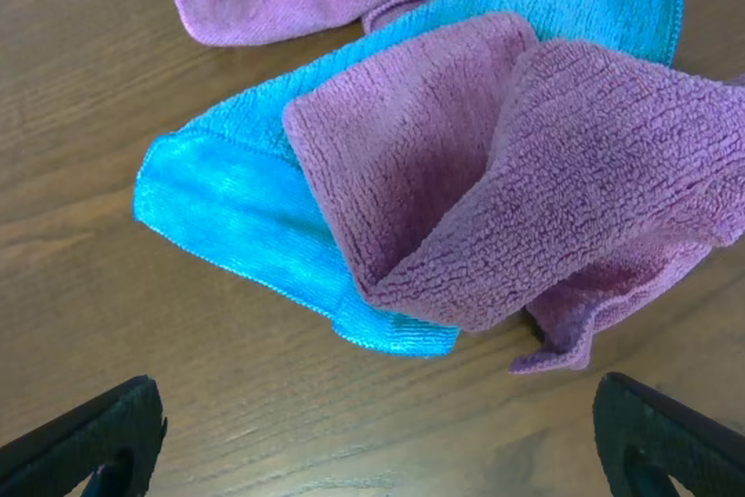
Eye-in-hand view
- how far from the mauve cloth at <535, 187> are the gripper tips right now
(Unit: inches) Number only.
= 3.6
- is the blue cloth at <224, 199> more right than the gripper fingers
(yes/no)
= no
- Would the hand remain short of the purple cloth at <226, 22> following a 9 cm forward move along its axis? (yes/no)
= yes
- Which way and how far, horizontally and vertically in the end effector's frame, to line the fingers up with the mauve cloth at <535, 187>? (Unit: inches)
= right 2.1, up 1.1
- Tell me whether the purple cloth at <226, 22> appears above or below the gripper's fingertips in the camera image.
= above
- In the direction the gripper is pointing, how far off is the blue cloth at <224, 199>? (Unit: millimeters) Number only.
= 158
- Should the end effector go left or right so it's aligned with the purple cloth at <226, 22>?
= left
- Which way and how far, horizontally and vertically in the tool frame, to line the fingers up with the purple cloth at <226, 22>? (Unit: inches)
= left 3.3, up 3.2
